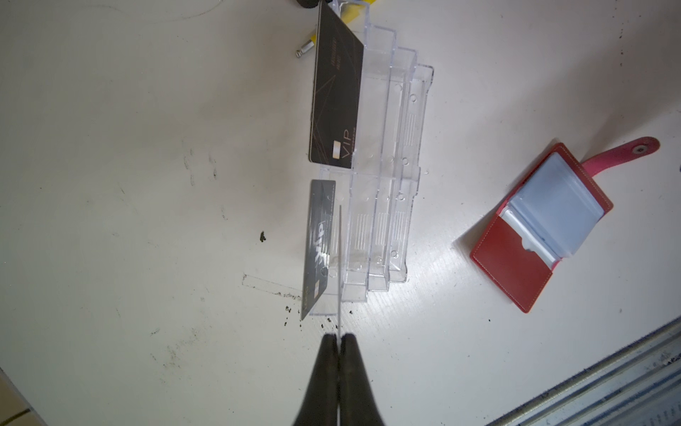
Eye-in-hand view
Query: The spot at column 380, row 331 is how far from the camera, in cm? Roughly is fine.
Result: 29 cm
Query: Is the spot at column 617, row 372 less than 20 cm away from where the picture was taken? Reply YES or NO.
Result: NO
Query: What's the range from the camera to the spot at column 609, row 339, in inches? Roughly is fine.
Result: 12 in
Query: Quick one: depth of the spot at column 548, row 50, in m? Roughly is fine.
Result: 0.25 m
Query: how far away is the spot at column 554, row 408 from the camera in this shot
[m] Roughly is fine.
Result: 0.31 m
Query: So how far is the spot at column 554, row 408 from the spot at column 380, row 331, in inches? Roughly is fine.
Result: 10 in
